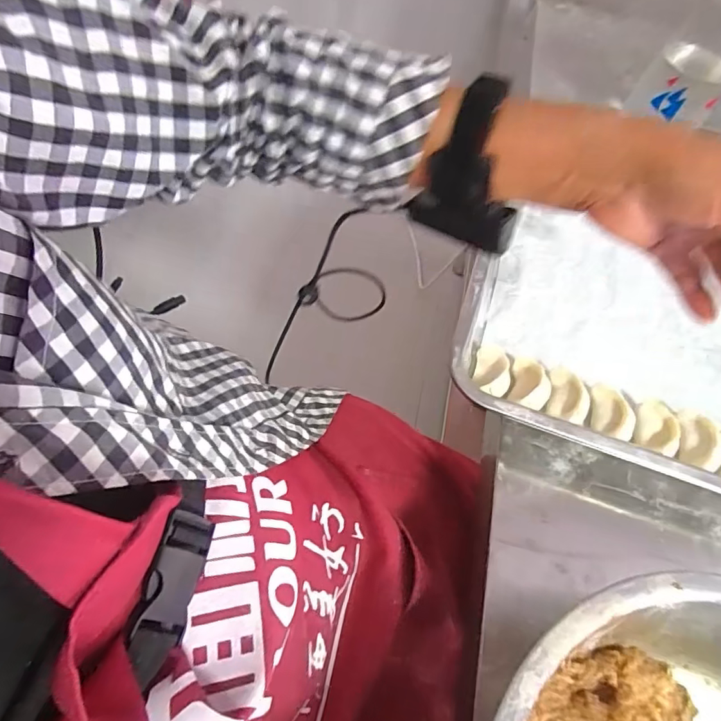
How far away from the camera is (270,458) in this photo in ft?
1.002

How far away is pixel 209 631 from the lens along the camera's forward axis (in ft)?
0.784

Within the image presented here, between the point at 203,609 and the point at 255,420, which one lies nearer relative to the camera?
the point at 203,609

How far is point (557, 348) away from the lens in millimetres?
450

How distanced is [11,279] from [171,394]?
0.100 meters

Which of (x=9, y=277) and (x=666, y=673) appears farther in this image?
(x=666, y=673)

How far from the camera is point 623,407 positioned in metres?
0.400

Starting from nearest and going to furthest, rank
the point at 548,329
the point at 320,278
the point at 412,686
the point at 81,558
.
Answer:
1. the point at 81,558
2. the point at 412,686
3. the point at 548,329
4. the point at 320,278

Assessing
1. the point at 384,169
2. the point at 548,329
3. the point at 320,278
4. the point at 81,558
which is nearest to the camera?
the point at 81,558

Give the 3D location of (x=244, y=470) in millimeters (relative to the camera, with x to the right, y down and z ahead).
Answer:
(-67, 63, 276)

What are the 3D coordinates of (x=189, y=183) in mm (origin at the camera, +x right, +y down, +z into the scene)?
(-103, -106, 284)

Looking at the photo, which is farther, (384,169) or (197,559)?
(384,169)

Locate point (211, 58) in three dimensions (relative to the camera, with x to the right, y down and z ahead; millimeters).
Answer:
(-73, -149, 233)

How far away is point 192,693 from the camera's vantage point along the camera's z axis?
21.4cm

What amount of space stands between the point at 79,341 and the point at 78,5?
13.3 cm

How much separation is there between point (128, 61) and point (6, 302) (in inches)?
4.53

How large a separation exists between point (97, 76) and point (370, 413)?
33.1 centimetres

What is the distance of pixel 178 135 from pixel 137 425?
0.141m

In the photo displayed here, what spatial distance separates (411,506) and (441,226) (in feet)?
0.726

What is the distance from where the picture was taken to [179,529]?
0.237 metres

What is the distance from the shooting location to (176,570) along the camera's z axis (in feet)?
0.759

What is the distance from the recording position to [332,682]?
1.050 feet

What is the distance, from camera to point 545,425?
35.8 cm
